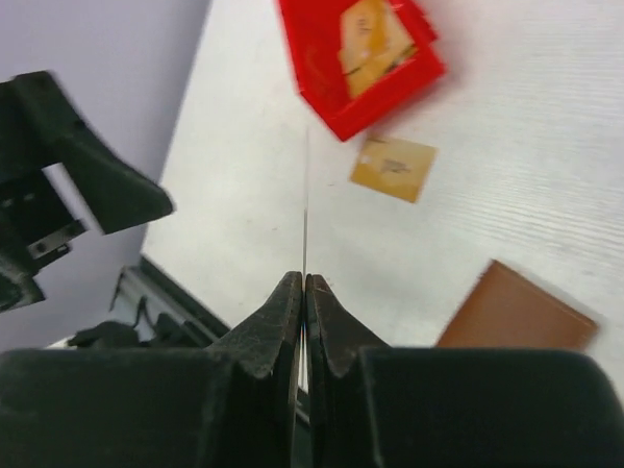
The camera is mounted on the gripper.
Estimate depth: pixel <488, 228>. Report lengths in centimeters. 32.5 centimeters
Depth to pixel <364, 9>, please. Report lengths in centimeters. 44.0 centimeters
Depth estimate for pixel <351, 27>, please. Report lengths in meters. 0.448 meters
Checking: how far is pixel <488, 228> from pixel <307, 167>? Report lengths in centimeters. 22.2 centimeters
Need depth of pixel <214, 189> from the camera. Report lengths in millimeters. 611 millimeters
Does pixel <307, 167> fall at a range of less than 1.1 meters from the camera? yes
